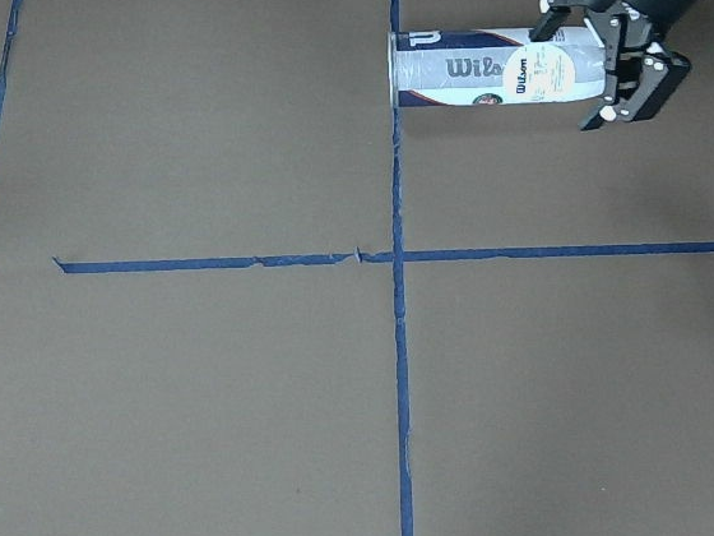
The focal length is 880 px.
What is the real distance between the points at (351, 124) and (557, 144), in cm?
20.9
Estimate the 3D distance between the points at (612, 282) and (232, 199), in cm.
37.2
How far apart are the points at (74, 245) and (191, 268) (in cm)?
11.2
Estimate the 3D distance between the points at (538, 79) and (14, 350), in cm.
53.7
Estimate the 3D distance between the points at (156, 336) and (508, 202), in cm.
34.7
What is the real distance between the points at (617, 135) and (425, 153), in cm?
19.7
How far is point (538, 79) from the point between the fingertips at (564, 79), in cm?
12.9
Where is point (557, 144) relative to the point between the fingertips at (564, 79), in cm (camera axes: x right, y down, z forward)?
1.3, 5.2, 16.4
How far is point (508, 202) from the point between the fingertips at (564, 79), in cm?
17.7
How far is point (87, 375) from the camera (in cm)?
77.8
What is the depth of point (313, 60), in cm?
91.5
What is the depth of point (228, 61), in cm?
91.2
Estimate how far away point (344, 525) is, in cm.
73.9
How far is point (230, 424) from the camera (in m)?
0.77
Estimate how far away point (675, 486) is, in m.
0.76
